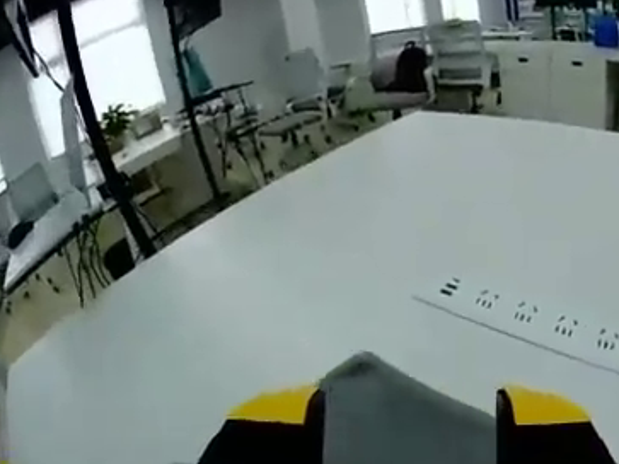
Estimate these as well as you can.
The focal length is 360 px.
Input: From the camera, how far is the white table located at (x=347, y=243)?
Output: 480 mm
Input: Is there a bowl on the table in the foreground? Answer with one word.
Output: No
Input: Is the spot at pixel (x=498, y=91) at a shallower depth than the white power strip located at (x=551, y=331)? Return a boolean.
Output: false
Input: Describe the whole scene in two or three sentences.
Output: The camera looks across a large white table with a white power strip lying on it, and the gripper's tips show at the bottom edge. Behind the table is an office with desks, chairs, cabinets and bright windows. A potted plant sits on a desk on the left.
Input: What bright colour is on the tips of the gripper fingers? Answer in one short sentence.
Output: The tips are yellow.
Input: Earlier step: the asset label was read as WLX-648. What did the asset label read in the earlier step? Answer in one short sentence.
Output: The asset label read WLX-648.
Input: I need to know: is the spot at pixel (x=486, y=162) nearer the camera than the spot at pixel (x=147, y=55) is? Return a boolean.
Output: true
